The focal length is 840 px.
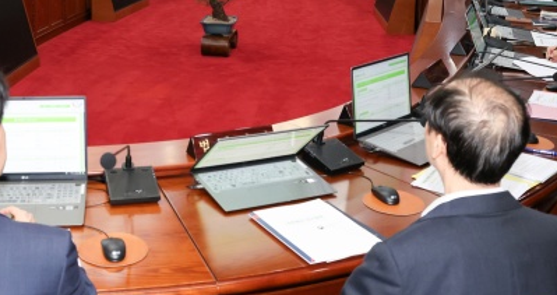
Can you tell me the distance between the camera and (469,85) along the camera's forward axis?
5.34ft

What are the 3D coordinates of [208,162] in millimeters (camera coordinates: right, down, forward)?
(-205, 45, 2460)

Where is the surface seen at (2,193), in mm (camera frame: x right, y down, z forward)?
(-773, 132, 2293)

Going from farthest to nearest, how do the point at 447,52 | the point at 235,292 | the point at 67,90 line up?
the point at 67,90 > the point at 447,52 > the point at 235,292

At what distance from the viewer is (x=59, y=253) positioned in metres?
1.41

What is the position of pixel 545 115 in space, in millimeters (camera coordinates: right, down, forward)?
(1003, -126, 3327)

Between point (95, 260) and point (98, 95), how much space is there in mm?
3953

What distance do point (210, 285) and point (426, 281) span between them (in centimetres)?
60

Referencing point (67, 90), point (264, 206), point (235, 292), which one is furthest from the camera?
point (67, 90)

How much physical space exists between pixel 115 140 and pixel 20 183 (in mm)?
2539

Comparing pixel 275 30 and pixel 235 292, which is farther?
pixel 275 30

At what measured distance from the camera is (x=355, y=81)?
9.21ft

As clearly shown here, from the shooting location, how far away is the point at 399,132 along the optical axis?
295 cm

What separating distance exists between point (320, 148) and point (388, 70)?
46 cm

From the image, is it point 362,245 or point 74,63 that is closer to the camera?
point 362,245

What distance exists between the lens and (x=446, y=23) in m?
5.10

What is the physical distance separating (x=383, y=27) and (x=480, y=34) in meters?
4.48

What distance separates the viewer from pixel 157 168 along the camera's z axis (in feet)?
8.22

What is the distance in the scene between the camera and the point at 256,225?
7.30ft

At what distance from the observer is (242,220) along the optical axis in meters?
2.25

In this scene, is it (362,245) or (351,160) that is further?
(351,160)

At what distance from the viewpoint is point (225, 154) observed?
96.5 inches

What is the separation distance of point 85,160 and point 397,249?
1218mm
